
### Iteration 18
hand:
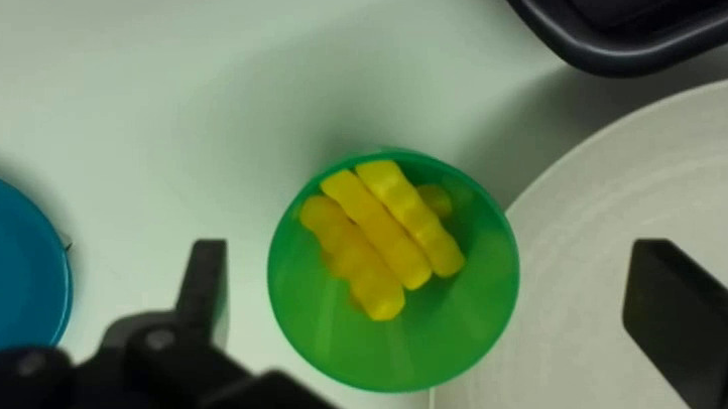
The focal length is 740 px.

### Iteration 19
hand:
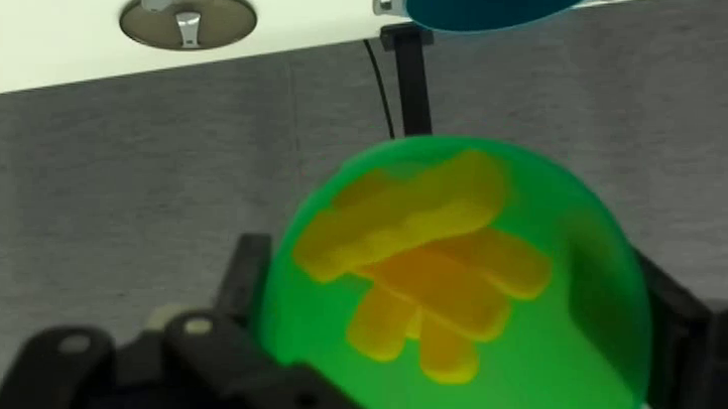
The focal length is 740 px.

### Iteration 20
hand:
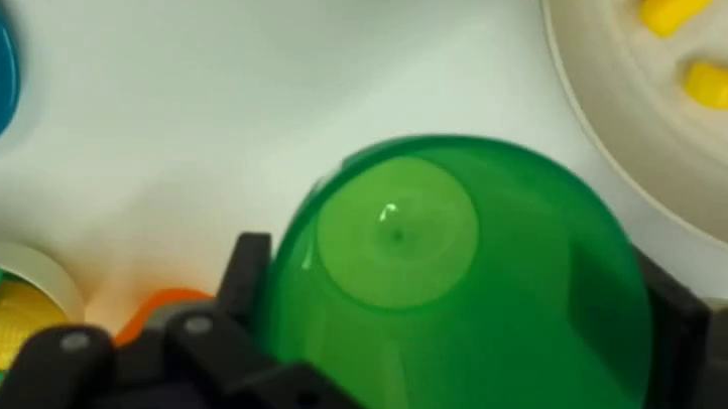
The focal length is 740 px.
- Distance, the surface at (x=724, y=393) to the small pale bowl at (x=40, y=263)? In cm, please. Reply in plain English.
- A string stretched from the surface at (x=724, y=393) to the small pale bowl at (x=40, y=263) would measure 28.8 centimetres.
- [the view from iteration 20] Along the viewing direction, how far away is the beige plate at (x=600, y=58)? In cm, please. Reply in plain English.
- In camera coordinates, the beige plate at (x=600, y=58) has a depth of 25.7 centimetres.
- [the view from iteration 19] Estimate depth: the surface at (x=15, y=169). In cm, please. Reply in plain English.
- The surface at (x=15, y=169) is at a depth of 108.2 centimetres.
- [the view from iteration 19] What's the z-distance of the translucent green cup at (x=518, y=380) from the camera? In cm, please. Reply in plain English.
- By my estimate, the translucent green cup at (x=518, y=380) is 15.6 centimetres from the camera.
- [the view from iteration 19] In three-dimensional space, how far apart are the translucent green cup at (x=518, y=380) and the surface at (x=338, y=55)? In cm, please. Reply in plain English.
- Taking depth into account, the translucent green cup at (x=518, y=380) and the surface at (x=338, y=55) are 94.5 centimetres apart.
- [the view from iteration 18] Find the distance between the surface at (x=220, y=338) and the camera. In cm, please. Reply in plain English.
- By my estimate, the surface at (x=220, y=338) is 13.3 centimetres from the camera.
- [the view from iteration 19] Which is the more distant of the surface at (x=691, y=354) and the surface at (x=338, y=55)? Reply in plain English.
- Between the surface at (x=691, y=354) and the surface at (x=338, y=55), the object deeper in the scene is the surface at (x=338, y=55).
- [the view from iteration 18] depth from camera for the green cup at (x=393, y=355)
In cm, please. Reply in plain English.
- The green cup at (x=393, y=355) sits 25.2 centimetres from the camera.
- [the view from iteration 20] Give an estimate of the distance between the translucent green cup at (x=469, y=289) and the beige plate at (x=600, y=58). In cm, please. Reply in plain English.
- The translucent green cup at (x=469, y=289) and the beige plate at (x=600, y=58) are 12.5 centimetres apart.
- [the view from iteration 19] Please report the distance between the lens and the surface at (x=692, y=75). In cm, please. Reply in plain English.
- The camera is separated from the surface at (x=692, y=75) by 107.1 centimetres.
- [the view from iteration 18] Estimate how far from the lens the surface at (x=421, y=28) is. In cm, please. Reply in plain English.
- The surface at (x=421, y=28) has a depth from the camera of 28.9 centimetres.
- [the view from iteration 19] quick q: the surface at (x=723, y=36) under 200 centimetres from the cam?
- Yes.
